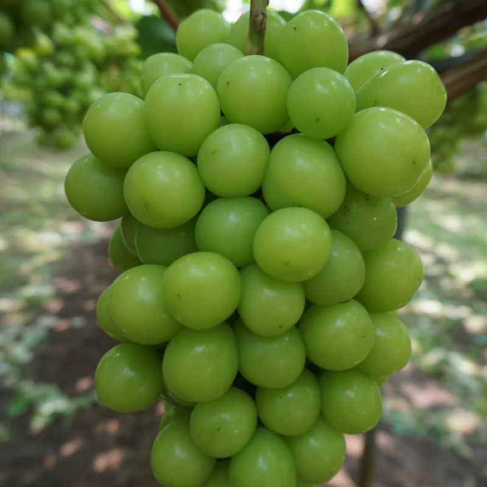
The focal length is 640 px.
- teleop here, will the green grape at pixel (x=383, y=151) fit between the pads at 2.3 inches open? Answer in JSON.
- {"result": true}
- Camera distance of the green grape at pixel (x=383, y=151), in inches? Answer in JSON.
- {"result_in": 7.6}
